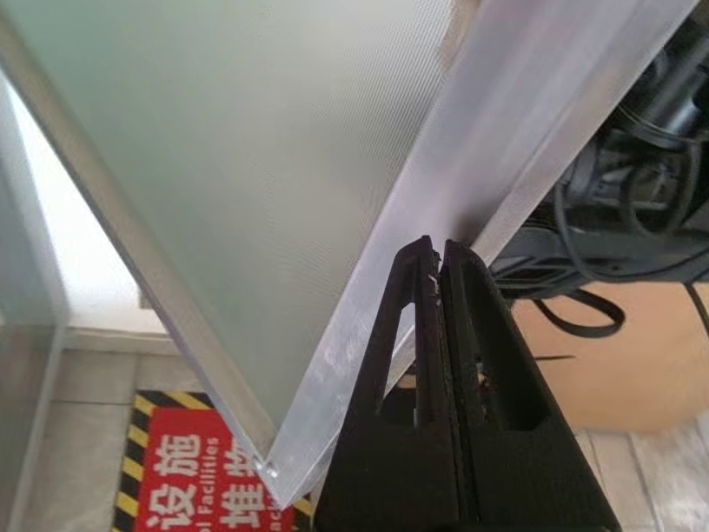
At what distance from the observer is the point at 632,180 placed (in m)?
0.287

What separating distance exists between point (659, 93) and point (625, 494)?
1584 millimetres

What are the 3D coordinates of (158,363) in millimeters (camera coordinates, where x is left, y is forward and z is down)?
(463, 1365, 231)

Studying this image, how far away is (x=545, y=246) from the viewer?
32.1 cm

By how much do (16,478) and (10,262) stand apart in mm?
372

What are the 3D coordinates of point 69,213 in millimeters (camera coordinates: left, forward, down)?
(466, 955, -86)

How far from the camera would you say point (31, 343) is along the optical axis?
995mm

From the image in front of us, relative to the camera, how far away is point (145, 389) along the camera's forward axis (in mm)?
1323

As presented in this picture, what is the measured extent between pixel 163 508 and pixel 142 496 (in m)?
0.052

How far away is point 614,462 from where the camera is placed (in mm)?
1582

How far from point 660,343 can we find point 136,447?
118.0cm

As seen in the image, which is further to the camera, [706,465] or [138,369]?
[706,465]

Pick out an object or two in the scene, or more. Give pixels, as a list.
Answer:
- door (247,136)

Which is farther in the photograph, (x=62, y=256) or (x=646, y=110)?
(x=62, y=256)

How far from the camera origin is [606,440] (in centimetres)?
162.0

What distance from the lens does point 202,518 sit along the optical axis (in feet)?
3.940

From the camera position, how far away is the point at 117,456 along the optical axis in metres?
1.223

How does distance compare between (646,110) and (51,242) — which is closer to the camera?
(646,110)
